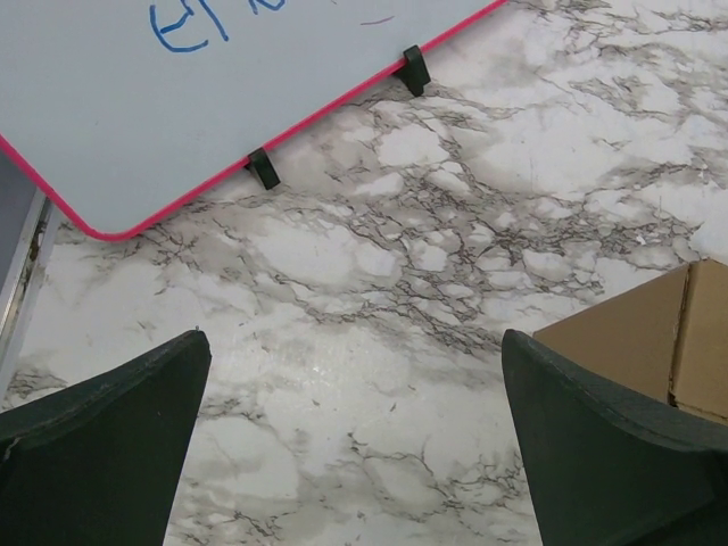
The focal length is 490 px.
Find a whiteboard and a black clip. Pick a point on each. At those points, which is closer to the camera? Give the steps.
Whiteboard: pixel (130, 93), depth ≈ 31.8 cm
Black clip: pixel (261, 167), depth ≈ 37.0 cm
Comparison: 31.8 < 37.0
Answer: whiteboard
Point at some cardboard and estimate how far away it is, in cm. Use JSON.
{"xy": [726, 344], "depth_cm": 19.1}
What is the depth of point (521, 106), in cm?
42.6
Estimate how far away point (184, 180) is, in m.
0.359
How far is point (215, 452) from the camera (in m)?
0.342
